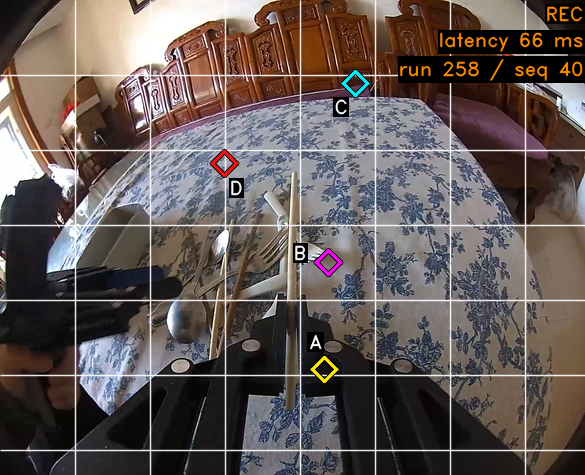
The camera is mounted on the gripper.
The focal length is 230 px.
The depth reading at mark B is 21.9 cm.
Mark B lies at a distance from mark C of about 119.5 cm.
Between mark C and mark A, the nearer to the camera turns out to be mark A.
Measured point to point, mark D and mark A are 41.6 cm apart.
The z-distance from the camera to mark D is 40.5 cm.
